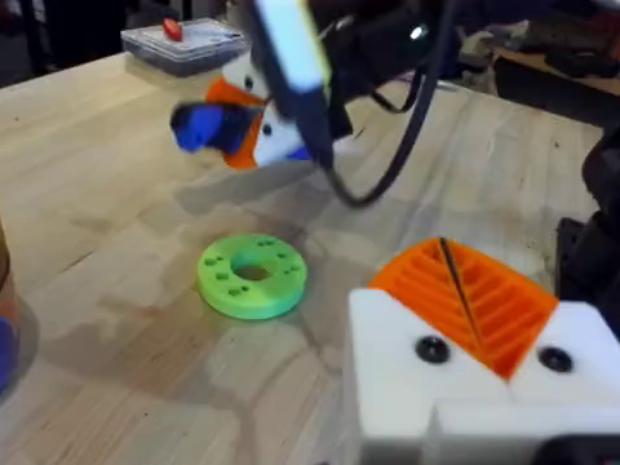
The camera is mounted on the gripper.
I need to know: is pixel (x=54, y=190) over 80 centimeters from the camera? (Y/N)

N

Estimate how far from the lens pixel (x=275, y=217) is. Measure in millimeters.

Approximately 479 millimeters.

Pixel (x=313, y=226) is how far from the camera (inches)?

Pixel (x=313, y=226) sits about 18.7 inches away.

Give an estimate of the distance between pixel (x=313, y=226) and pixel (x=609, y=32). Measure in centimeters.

Estimated: 181.6 centimeters.

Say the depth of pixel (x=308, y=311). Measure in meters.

Looks like 0.381 meters.

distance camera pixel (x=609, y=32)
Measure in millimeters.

Looks like 1712 millimeters.

